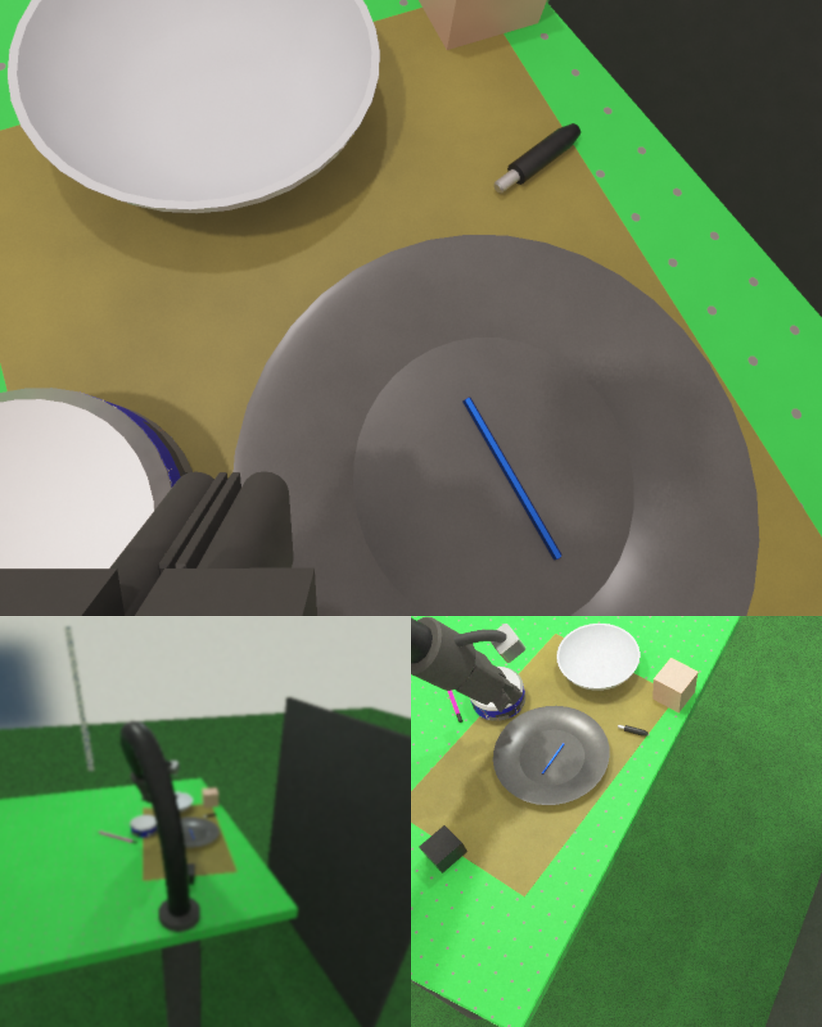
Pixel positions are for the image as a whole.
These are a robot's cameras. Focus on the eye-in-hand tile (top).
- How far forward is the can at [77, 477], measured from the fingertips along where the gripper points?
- 4.2 centimeters
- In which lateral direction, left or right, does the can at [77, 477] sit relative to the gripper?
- left
